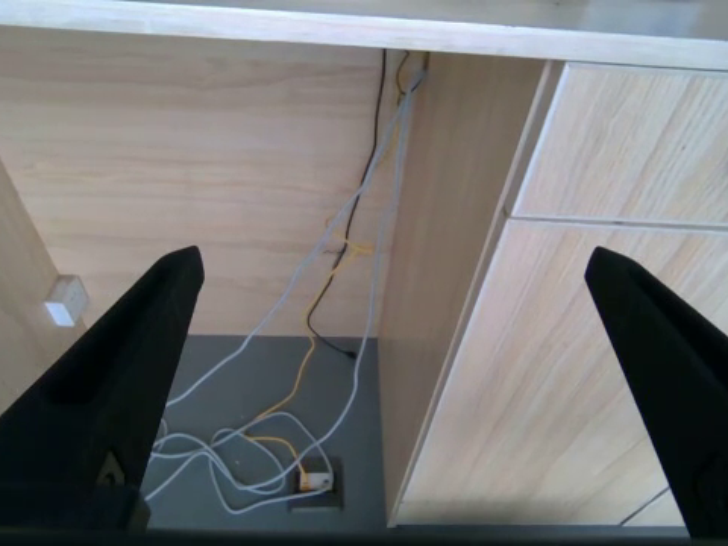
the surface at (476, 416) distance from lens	24 in
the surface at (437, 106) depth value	27 in
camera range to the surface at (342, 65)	33 in
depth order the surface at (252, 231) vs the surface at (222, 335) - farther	the surface at (222, 335)
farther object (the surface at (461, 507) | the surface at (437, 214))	the surface at (461, 507)
